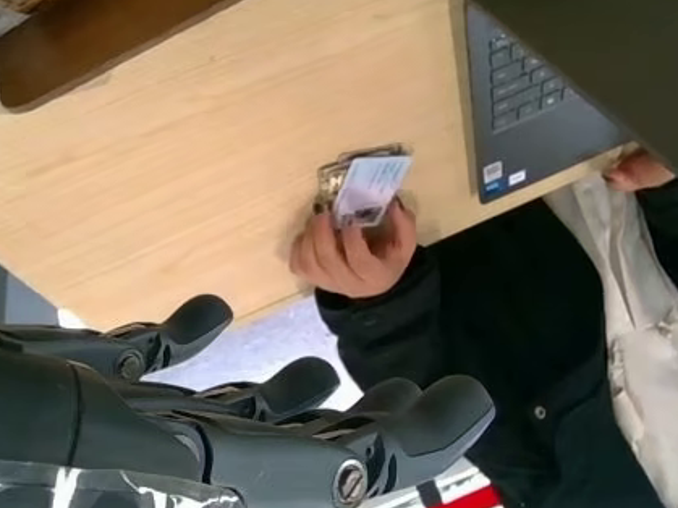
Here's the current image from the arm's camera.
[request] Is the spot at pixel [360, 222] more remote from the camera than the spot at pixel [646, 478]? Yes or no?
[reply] no
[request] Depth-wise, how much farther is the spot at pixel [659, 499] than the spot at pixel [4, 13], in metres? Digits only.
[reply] 0.568
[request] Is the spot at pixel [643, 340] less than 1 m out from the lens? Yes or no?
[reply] yes
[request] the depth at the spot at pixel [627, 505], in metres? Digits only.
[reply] 0.787
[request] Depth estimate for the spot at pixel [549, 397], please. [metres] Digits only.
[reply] 0.768
